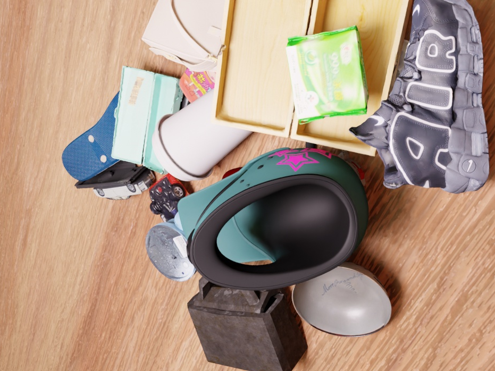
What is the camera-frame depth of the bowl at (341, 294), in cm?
74.5
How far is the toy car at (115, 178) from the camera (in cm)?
105.4
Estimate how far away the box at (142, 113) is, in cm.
94.6
